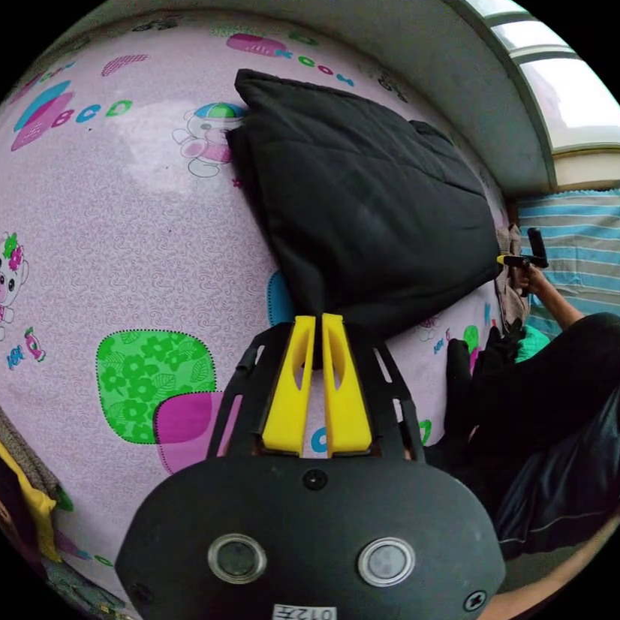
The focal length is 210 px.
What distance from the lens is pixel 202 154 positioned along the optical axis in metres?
0.156

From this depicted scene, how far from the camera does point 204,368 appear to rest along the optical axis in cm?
15.9

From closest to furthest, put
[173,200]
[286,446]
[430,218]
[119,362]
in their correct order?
[286,446], [119,362], [173,200], [430,218]

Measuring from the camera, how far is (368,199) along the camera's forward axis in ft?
0.508

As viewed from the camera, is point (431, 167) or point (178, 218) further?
point (431, 167)

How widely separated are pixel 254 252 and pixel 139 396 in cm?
16.0

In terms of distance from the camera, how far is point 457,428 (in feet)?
1.058

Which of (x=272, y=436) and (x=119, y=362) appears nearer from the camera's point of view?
(x=272, y=436)

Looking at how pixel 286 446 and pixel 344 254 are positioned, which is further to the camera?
pixel 344 254

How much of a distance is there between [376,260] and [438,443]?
419 millimetres

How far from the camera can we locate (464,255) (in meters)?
0.201

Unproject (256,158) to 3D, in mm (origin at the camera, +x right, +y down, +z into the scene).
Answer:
(-45, -129, 150)

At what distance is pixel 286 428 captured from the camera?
63 millimetres

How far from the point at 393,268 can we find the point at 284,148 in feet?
0.430

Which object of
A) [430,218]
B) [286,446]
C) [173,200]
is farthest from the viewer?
[430,218]

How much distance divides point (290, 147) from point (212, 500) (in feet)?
0.677

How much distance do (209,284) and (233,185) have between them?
96 mm

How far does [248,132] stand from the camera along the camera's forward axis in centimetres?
14.5

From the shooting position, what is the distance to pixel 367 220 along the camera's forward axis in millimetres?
154

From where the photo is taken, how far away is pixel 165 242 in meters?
0.145

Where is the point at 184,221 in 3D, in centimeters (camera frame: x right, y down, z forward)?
(-10.6, -7.6, 15.2)

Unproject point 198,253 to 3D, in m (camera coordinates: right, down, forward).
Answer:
(-0.092, -0.048, 0.158)

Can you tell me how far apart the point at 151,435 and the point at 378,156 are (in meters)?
0.323
